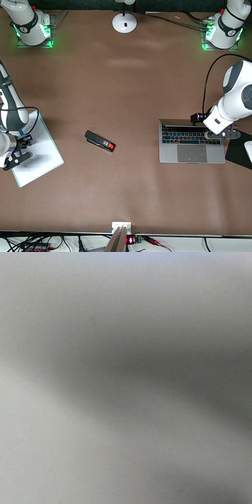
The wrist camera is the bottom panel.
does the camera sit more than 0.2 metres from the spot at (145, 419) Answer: no
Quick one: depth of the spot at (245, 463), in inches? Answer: Looks like 5.4 inches.
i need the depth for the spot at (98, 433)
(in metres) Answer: Close to 0.148 metres.
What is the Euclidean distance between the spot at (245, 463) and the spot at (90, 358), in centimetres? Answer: Around 5.8 centimetres.
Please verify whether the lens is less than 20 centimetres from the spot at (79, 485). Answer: yes
